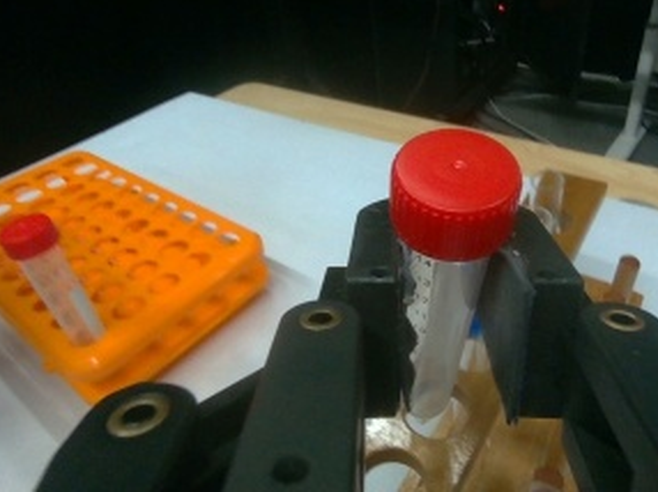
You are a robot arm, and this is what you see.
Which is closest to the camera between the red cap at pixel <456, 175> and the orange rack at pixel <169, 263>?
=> The red cap
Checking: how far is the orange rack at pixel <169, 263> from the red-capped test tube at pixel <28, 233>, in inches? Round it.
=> ~4 inches
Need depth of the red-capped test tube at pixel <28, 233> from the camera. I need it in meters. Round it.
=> ~0.21 meters
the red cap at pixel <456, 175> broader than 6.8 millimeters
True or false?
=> True
